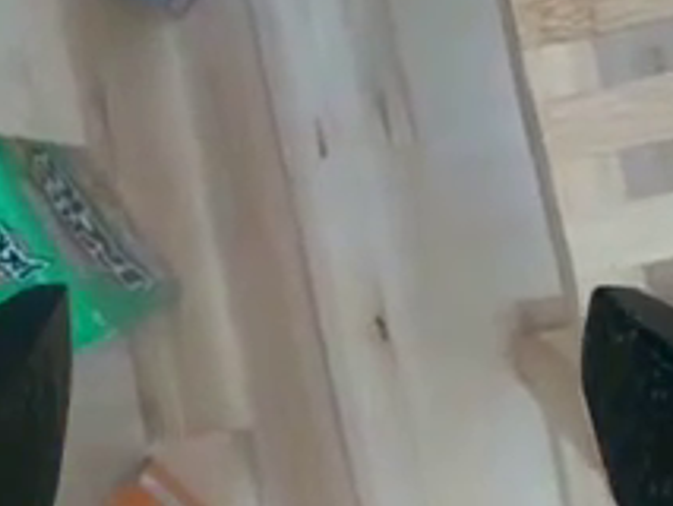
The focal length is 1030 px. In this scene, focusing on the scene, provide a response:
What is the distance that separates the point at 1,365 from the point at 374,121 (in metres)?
0.331

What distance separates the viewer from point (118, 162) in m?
0.407

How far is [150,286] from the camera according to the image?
368 mm

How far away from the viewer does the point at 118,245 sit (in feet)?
1.176

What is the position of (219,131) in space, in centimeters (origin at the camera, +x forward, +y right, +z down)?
(40.6, -4.7, -4.9)

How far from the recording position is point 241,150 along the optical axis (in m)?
0.406

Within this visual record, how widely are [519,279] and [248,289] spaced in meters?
0.106

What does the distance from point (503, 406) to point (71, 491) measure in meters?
0.177

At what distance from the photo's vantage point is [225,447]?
413mm

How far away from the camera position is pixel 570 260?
0.789 ft

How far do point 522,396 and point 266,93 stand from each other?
0.155m

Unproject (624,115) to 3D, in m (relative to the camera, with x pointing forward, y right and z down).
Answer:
(0.237, 0.065, -0.032)

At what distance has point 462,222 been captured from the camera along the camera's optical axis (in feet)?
1.332

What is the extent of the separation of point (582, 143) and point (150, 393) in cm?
23.3

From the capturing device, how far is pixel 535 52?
0.777ft

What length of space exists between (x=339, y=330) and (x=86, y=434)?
0.111 meters

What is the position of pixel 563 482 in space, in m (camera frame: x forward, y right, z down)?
(0.412, 0.086, 0.087)

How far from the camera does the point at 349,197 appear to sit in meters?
0.406
